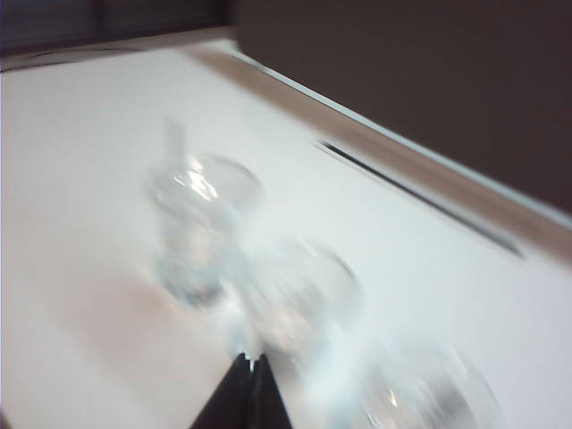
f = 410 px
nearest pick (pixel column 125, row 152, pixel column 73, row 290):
pixel column 73, row 290
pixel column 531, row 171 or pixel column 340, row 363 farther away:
pixel column 531, row 171
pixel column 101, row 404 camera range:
0.341 m
